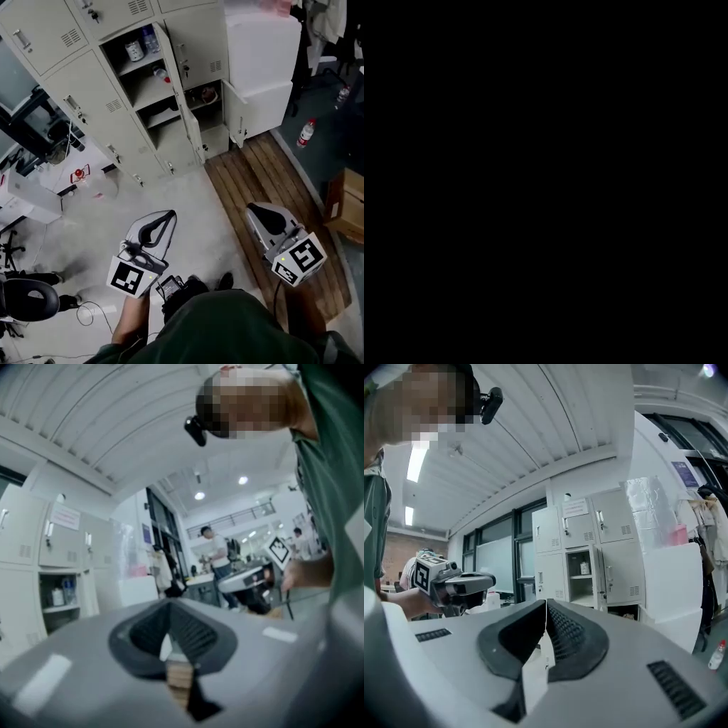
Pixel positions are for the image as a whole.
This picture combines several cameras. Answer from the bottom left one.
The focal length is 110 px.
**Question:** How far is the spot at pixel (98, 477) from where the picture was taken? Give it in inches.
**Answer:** 45.1 inches.

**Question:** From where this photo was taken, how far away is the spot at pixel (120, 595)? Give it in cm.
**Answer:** 74.9 centimeters.

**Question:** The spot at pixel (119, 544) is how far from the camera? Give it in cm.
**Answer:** 100.6 centimeters.

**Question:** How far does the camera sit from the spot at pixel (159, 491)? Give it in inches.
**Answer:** 167.6 inches.

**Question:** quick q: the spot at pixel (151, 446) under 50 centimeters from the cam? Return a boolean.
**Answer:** False

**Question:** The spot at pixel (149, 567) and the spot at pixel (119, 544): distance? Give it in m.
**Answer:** 0.637 meters.

